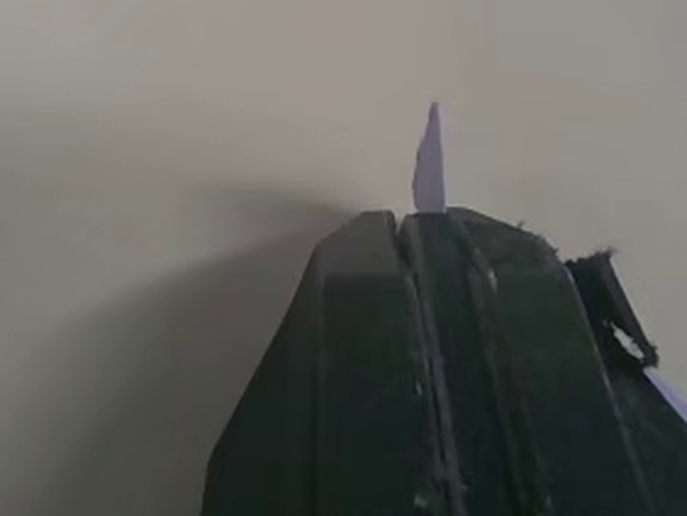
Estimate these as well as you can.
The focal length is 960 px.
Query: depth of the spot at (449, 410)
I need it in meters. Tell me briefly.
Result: From the lens, the spot at (449, 410) is about 0.063m away.
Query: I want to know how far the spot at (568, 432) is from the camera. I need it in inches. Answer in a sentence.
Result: From the viewpoint of this photo, the spot at (568, 432) is 2.4in away.
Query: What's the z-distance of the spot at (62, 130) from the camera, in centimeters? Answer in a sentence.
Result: From where the picture was taken, the spot at (62, 130) is about 9.7cm away.
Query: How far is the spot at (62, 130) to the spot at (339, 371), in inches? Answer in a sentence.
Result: The real-world distance between the spot at (62, 130) and the spot at (339, 371) is approximately 1.9in.
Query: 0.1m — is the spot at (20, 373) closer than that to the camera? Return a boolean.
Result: True
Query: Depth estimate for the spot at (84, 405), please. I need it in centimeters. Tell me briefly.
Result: The spot at (84, 405) sits 8.5cm from the camera.
